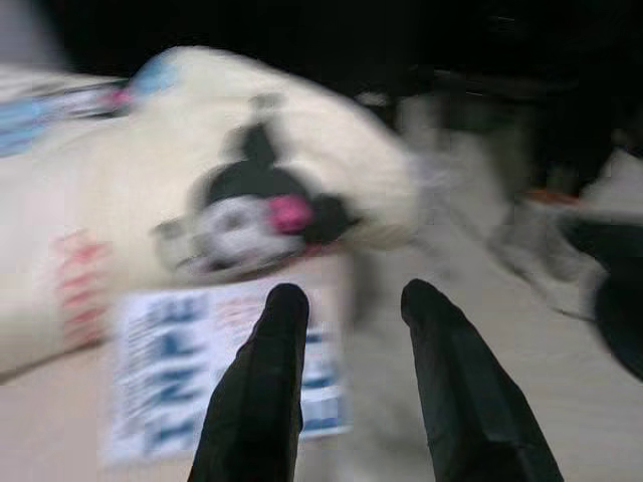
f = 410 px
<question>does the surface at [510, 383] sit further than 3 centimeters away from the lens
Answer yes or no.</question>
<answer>Yes.</answer>
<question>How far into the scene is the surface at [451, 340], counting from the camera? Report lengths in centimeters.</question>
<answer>7.6 centimeters.</answer>
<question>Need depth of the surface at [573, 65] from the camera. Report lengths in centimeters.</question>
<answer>85.6 centimeters.</answer>
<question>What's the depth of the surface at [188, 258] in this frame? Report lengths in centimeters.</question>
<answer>40.8 centimeters.</answer>
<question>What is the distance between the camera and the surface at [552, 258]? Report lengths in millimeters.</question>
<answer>1023 millimeters.</answer>
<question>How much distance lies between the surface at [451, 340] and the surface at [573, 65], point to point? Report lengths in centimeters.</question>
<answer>100.2 centimeters.</answer>
